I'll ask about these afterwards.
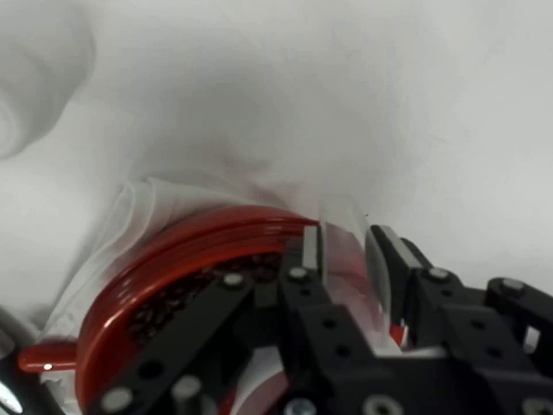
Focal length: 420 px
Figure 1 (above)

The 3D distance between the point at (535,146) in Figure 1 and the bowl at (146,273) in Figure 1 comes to 25.1 centimetres.
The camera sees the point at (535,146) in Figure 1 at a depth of 27.5 centimetres.
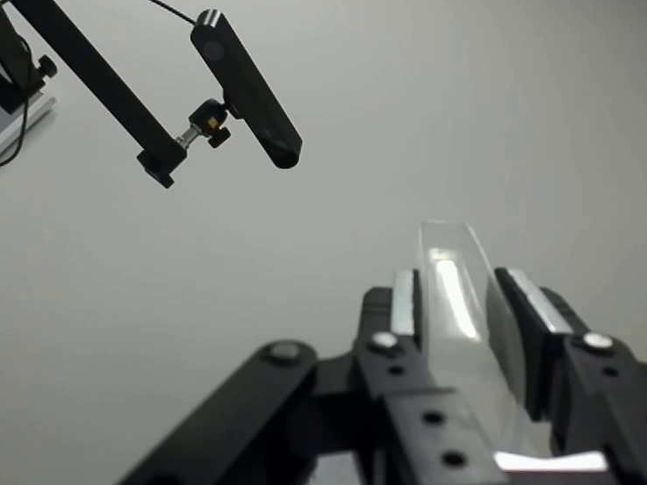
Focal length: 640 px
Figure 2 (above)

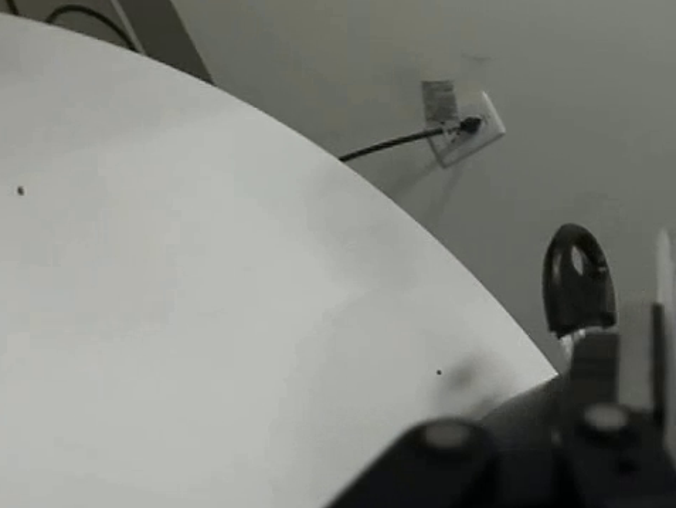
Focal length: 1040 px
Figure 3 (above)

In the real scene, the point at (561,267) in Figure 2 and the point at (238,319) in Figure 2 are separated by 78.5 centimetres, point to point.
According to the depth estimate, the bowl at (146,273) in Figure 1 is 17.2 centimetres from the camera.
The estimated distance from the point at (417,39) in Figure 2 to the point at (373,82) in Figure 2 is 17.2 centimetres.
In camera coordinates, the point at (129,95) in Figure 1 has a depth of 19.5 centimetres.
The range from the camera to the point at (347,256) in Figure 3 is 55.9 centimetres.
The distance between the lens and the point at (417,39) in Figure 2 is 167.9 centimetres.
